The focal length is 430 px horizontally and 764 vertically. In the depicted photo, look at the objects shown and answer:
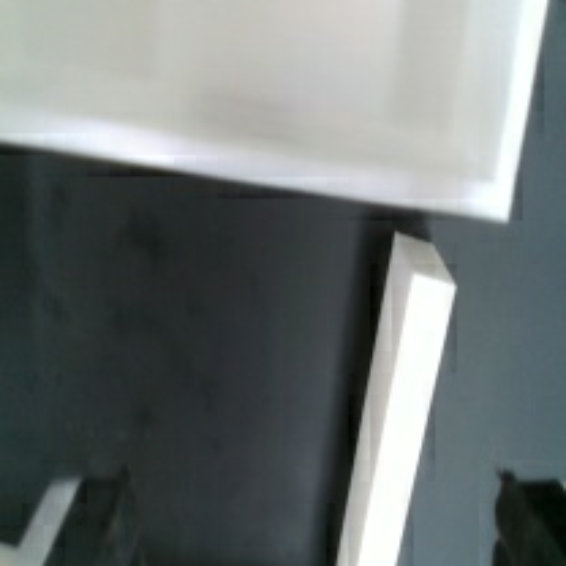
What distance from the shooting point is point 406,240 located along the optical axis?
219mm

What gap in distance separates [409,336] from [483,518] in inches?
4.45

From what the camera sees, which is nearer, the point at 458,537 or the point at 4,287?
the point at 4,287

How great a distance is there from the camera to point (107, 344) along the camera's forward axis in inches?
9.08

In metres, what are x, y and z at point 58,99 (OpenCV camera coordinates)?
(-0.101, -0.047, 0.195)

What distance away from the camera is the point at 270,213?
218 millimetres

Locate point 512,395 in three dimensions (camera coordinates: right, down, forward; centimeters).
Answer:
(13.2, 3.6, 24.6)

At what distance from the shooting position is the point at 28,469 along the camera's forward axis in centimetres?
24.7

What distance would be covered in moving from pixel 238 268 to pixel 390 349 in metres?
0.081

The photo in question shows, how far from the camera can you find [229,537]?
263mm

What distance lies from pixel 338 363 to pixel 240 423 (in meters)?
0.059

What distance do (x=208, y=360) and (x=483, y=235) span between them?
0.150 metres

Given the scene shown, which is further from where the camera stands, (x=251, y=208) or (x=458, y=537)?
(x=458, y=537)

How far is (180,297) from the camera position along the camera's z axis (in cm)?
22.6

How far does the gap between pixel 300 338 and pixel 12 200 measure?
149mm

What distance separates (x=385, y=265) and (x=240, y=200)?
78 mm

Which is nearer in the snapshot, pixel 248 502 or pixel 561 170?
pixel 561 170

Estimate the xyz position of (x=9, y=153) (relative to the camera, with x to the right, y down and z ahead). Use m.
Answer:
(-0.130, -0.035, 0.206)

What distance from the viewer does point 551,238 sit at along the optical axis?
0.738ft

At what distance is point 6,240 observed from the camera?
216mm

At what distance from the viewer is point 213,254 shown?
0.221m
